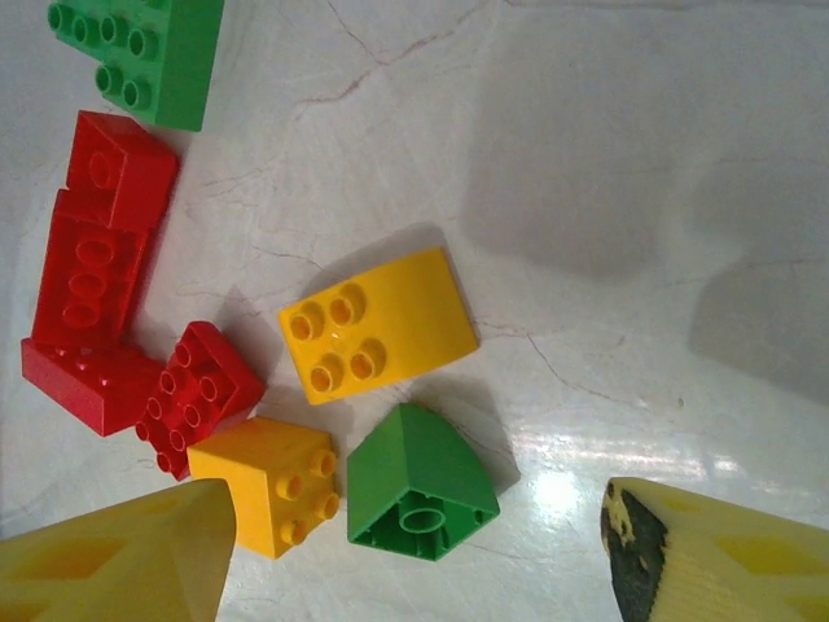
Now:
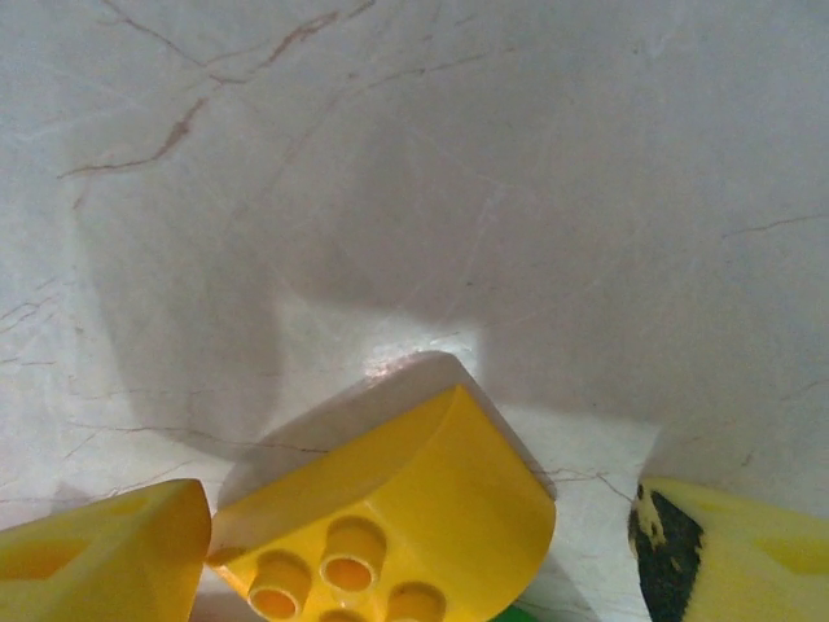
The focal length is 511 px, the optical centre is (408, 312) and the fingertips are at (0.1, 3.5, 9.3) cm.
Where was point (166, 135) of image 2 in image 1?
[347, 87]
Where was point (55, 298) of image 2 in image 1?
[271, 168]
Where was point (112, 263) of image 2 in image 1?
[303, 151]
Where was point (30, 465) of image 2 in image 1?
[223, 270]
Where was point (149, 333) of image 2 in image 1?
[308, 194]
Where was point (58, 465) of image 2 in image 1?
[236, 273]
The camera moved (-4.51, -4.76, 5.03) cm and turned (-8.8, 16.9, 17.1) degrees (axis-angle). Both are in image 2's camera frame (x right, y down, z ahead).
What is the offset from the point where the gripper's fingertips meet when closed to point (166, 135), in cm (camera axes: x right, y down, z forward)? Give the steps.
Same point in image 1: (347, 87)
Lens distortion: small
Without the rotation = (347, 87) rotated by (8.8, -16.9, -17.1) degrees = (79, 14)
Disparity in y = 14 − 135 = -121 px
Pixels from centre = 14 − 312 = -298 px
Depth = (focal length × move down − pixels from centre × move ahead) / disparity = (511 × (-4.76) − (-298) × 5.03) / (-121) = (-2432.36 − (-1498.94)) / (-121) = -933.42 / (-121) = 7.7 cm
Right of the camera = (x − centre x) × depth / focal length = (166 − 408) × 7.7 / 511 = -3.6 cm
Down from the camera = (y − centre y) × depth / focal length = (135 − 312) × 7.7 / 511 = -2.7 cm
Offset = (right, down, depth) − fingertips = (-3.6, -2.7, 7.7) − (0.1, 3.5, 9.3) = (-3.7, -6.2, -1.6) cm
Between the fingers? no
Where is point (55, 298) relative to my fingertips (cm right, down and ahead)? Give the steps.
Same point in image 1: (271, 168)
Lens distortion: small
Without the rotation = (271, 168) rotated by (8.8, -16.9, -17.1) degrees = (17, 133)
Disparity in y = 133 − 298 = -165 px
Pixels from centre = 133 − 312 = -179 px
Depth = (focal length × move down − pixels from centre × move ahead) / disparity = (511 × (-4.76) − (-179) × 5.03) / (-165) = (-2432.36 − (-900.37)) / (-165) = -1531.99 / (-165) = 9.3 cm
Right of the camera = (x − centre x) × depth / focal length = (55 − 408) × 9.3 / 511 = -6.4 cm
Down from the camera = (y − centre y) × depth / focal length = (298 − 312) × 9.3 / 511 = -0.3 cm
Offset = (right, down, depth) − fingertips = (-6.4, -0.3, 9.3) − (0.1, 3.5, 9.3) = (-6.5, -3.8, 0.0) cm
Between the fingers? no
